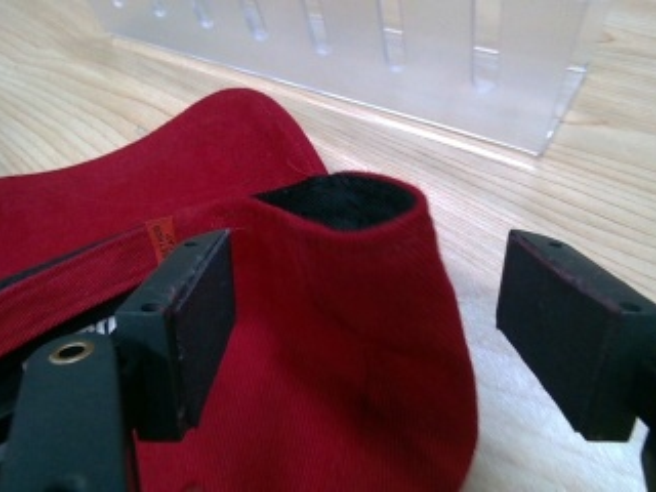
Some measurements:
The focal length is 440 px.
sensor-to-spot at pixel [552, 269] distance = 8.3cm
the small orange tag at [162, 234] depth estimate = 17.1cm
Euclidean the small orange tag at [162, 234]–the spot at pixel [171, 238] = 0.3cm
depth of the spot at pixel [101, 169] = 21.0cm
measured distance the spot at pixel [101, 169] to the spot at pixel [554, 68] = 19.7cm
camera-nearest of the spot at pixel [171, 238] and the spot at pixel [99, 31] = the spot at pixel [171, 238]
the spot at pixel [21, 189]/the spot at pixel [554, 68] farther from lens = the spot at pixel [21, 189]
